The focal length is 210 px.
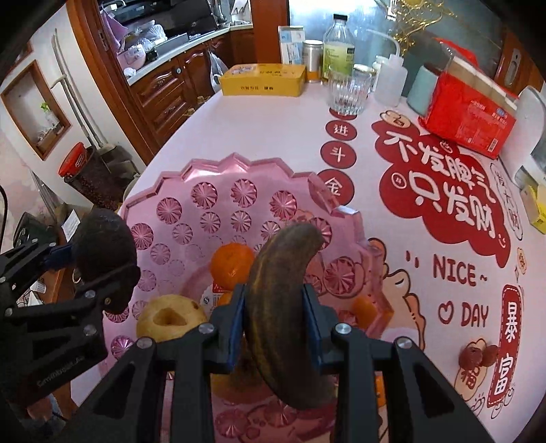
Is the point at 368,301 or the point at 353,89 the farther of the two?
the point at 353,89

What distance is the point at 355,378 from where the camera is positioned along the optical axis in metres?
0.053

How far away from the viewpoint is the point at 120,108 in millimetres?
653

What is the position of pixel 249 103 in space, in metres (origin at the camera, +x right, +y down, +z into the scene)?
(-0.050, -0.269, 0.366)

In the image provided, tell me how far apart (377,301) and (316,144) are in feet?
0.817

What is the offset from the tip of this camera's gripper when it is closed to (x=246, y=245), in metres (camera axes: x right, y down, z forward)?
(-0.029, -0.026, 0.086)

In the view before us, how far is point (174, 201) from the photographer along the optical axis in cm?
20.4

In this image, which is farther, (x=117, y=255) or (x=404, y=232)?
(x=404, y=232)

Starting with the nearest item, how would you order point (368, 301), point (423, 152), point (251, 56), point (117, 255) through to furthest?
point (117, 255) < point (368, 301) < point (423, 152) < point (251, 56)

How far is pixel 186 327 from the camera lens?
0.455 feet

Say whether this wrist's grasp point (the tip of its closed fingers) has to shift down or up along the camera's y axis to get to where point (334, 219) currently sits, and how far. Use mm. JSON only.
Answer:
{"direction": "up", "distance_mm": 49}

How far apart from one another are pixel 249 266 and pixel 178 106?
141.0 centimetres

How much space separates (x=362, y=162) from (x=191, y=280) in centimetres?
27.8

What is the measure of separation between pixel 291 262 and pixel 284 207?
9.1 centimetres

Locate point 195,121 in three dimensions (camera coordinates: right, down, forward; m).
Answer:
(-0.158, -0.226, 0.353)

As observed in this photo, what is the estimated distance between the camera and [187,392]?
0.154 ft

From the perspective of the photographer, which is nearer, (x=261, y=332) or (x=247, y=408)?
(x=261, y=332)

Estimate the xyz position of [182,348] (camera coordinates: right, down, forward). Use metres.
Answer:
(-0.036, 0.044, 0.067)

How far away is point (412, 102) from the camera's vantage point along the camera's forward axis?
34.5cm

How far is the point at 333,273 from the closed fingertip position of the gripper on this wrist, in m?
0.062

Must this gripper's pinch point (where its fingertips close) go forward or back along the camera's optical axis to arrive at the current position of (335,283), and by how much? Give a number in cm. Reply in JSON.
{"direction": "forward", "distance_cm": 3.5}

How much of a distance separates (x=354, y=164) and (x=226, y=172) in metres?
0.184

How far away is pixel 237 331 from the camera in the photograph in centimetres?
8.8

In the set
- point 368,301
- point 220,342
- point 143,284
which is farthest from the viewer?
point 143,284

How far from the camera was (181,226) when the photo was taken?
0.212 metres

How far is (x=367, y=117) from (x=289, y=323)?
401 millimetres

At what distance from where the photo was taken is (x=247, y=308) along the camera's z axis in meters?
0.099
